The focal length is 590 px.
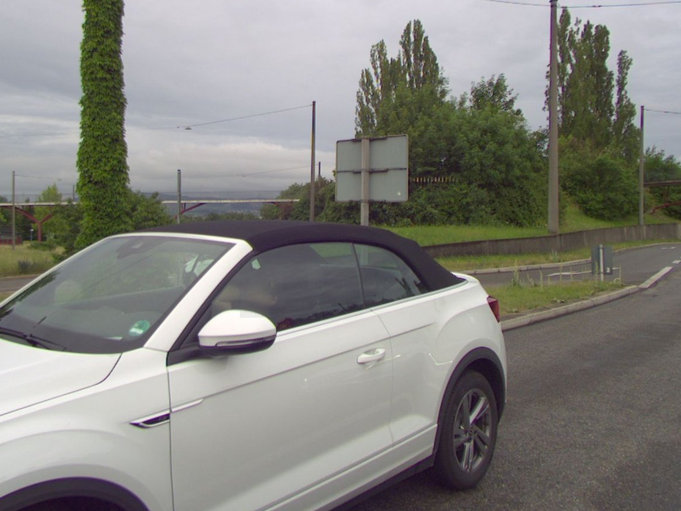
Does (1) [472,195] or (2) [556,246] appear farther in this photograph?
(1) [472,195]

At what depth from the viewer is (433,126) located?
3400 cm

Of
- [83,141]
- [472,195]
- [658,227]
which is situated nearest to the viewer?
[83,141]

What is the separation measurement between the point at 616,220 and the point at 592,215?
2064 millimetres

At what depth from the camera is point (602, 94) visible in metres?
81.8

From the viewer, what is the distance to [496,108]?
123 ft

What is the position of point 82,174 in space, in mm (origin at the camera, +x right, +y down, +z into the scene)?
(-6328, -1902, 13604)

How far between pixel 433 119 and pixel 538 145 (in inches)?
240

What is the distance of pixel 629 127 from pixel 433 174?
45.9m

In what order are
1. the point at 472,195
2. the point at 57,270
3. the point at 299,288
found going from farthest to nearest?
1. the point at 472,195
2. the point at 299,288
3. the point at 57,270

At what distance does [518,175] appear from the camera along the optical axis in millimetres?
34334

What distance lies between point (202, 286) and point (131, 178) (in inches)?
452

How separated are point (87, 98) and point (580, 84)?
224 feet

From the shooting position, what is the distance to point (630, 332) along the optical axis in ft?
29.8

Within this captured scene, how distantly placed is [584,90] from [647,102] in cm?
1682

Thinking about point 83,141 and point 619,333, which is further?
point 83,141

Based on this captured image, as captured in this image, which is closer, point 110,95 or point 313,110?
point 110,95

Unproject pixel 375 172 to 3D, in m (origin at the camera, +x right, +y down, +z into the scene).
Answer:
(0.80, -1.93, 14.33)

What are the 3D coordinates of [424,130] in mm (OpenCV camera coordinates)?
(5323, -7770, 38792)

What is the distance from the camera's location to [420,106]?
1540 inches

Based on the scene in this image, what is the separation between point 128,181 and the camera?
1383 cm

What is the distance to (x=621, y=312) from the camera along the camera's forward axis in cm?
1152

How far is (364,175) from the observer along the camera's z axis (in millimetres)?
14221
